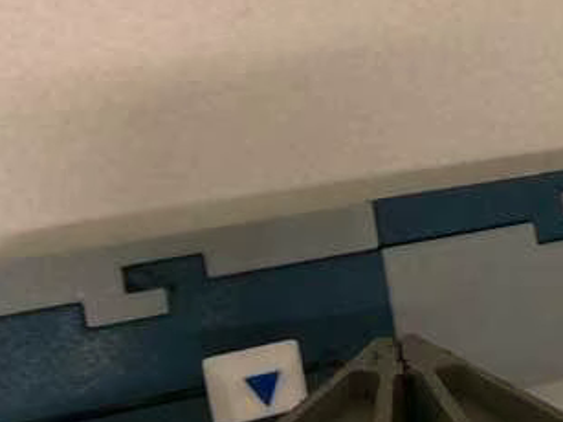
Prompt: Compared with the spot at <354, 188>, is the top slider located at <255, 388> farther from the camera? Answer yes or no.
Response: no

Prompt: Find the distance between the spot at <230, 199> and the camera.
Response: approx. 25.2 cm

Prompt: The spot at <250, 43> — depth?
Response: approx. 25.7 cm

